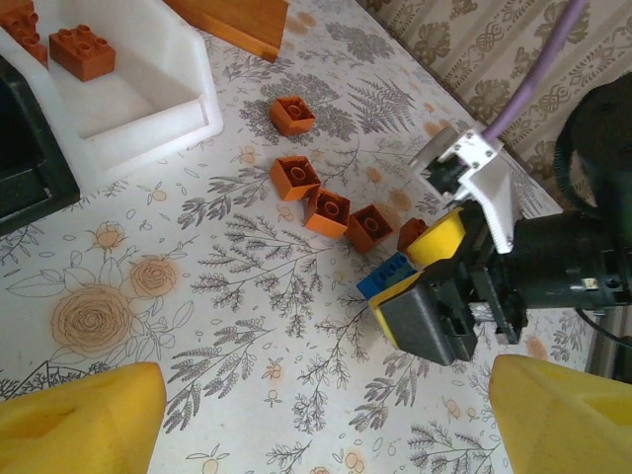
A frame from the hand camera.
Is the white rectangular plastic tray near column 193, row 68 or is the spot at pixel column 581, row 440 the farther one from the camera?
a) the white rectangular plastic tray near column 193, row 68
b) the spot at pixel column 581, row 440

a

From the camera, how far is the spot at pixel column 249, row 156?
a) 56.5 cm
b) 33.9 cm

b

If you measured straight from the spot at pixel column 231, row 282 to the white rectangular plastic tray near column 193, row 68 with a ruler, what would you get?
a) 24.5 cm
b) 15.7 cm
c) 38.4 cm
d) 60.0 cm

b

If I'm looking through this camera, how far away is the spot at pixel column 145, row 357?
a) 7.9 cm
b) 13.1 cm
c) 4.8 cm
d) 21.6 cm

d

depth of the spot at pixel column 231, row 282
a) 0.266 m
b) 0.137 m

a

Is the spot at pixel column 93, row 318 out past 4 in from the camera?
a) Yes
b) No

a

